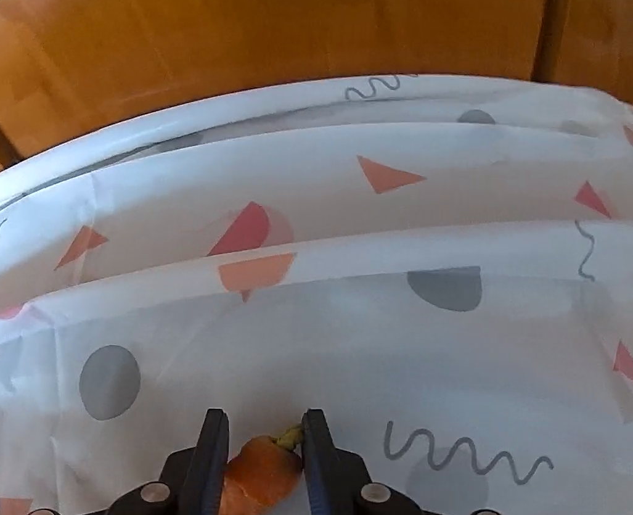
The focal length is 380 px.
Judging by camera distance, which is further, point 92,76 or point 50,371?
point 92,76

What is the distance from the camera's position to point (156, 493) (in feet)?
0.207

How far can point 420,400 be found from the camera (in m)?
0.122

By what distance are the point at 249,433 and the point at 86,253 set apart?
129mm

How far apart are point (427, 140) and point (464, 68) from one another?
7.7 centimetres

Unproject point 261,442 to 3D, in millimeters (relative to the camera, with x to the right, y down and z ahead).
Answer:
(-16, 55, 102)

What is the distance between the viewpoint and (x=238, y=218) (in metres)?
0.176

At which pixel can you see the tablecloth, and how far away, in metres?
(396, 358), 0.127 metres

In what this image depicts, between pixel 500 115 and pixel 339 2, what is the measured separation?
0.112 meters

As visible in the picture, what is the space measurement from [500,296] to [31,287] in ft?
0.745

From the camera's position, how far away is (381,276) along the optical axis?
134mm

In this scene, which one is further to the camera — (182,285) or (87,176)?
(87,176)

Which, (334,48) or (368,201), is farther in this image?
(334,48)

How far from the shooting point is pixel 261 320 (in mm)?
132

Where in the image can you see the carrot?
(257,485)

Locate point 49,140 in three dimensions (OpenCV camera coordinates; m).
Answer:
(-0.175, -0.088, 0.202)

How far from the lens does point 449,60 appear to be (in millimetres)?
206

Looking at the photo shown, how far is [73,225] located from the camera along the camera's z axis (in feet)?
0.584

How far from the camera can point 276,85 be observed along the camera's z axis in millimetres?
204
